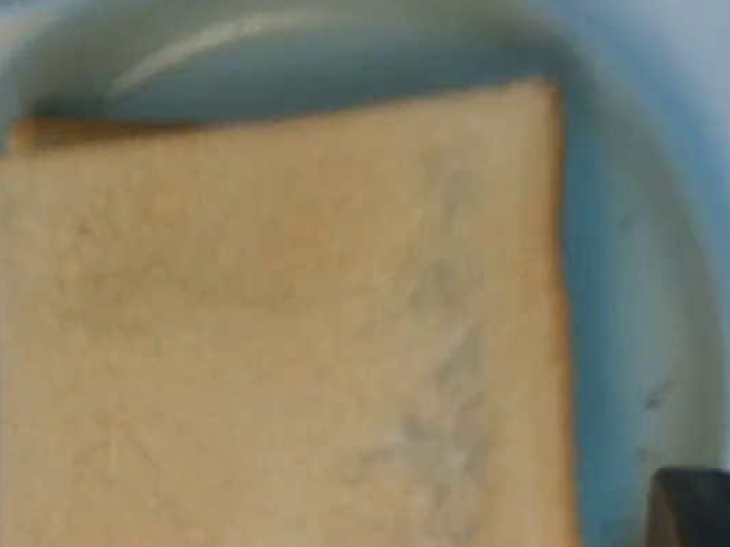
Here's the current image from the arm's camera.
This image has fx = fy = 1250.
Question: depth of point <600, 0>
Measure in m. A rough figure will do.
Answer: 0.29 m.

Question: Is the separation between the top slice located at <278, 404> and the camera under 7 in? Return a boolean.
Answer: False

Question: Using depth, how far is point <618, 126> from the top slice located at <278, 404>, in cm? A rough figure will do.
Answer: 10 cm.

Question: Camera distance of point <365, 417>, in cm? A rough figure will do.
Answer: 27 cm.

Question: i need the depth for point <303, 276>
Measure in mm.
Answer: 267 mm.

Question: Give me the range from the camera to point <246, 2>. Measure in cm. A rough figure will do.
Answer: 30 cm.

